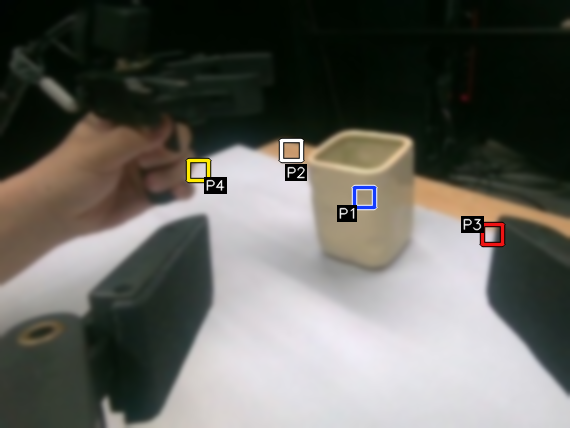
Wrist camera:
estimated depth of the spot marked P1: 12.7 inches.
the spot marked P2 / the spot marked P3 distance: 16.1 inches.
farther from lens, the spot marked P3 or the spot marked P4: The spot marked P4.
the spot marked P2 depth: 28.2 inches.
